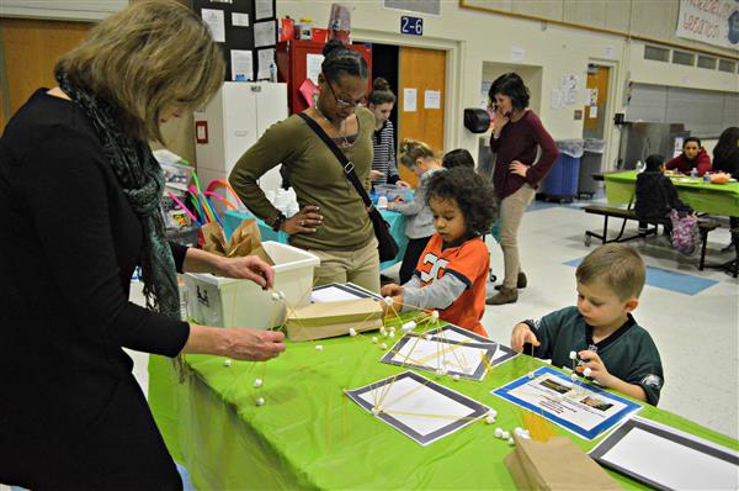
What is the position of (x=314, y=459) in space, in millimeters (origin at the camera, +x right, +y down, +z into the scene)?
(-110, 428, 1125)

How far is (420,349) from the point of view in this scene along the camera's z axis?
163 centimetres

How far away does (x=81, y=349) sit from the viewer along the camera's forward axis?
1.07 m

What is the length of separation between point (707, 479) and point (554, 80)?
840 centimetres

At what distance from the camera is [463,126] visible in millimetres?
7352

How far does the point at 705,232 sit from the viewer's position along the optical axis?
17.1ft

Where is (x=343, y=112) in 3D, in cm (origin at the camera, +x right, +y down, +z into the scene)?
(-10, -49, 207)

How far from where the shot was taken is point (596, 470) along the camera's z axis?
1.01m

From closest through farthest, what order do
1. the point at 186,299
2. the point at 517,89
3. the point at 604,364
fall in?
the point at 604,364 → the point at 186,299 → the point at 517,89

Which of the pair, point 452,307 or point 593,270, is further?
point 452,307

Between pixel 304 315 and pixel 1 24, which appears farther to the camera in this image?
pixel 1 24

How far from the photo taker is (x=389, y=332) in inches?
68.7

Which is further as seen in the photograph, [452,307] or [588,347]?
[452,307]

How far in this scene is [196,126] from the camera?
4.85m

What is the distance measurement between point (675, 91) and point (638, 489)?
494 inches

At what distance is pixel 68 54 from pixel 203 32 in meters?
0.24

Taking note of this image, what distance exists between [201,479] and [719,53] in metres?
14.5

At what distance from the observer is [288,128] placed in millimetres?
2062

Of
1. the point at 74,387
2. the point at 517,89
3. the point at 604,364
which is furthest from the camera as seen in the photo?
the point at 517,89

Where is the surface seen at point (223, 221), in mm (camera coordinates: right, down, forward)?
(-1161, -191, 4465)

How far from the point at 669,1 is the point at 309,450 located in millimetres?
11757

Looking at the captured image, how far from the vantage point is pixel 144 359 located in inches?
127

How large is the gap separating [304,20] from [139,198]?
431cm
